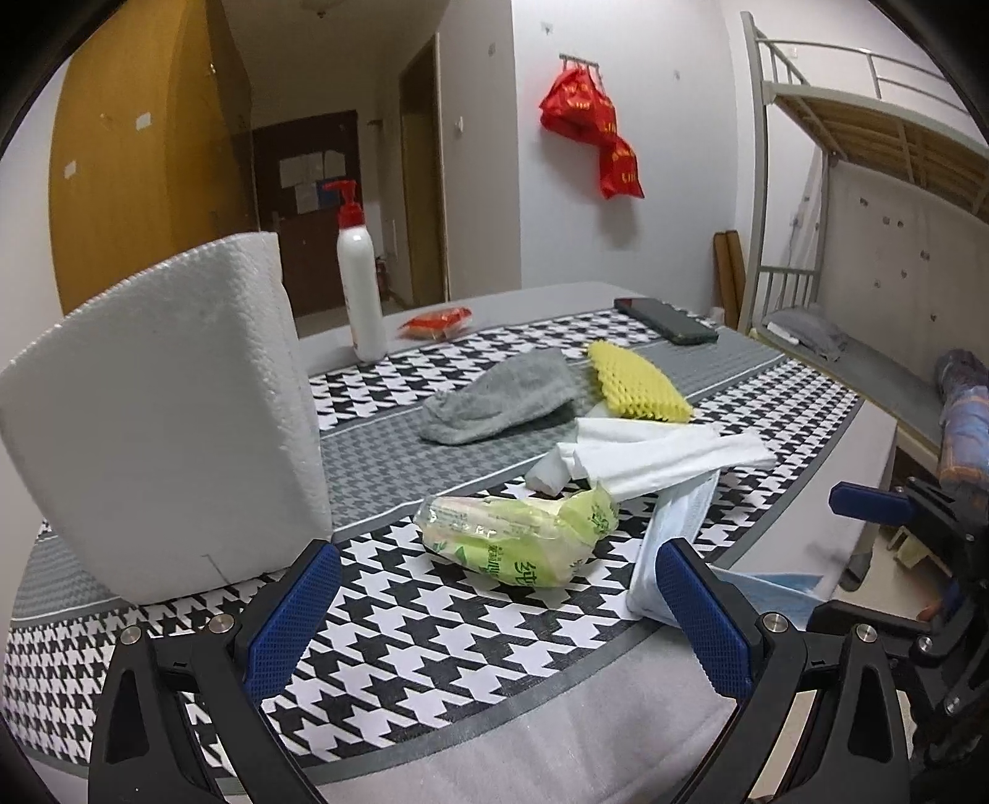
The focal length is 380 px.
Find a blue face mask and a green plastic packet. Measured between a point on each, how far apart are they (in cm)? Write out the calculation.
Blue face mask: at (681, 506), depth ≈ 17.3 cm
Green plastic packet: at (526, 542), depth ≈ 15.5 cm
Difference across the image ≈ 8.1 cm
Depth difference = 17.3 − 15.5 = 1.8 cm
Distance = √(difference across the image² + depth difference²) = √(8.1² + 1.8²) = 8.3 cm
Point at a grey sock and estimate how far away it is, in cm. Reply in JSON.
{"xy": [526, 386], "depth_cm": 29.9}
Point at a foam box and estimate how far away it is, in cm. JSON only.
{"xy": [211, 490], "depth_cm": 13.3}
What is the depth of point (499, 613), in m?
0.159
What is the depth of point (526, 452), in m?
0.257
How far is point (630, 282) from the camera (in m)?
1.674
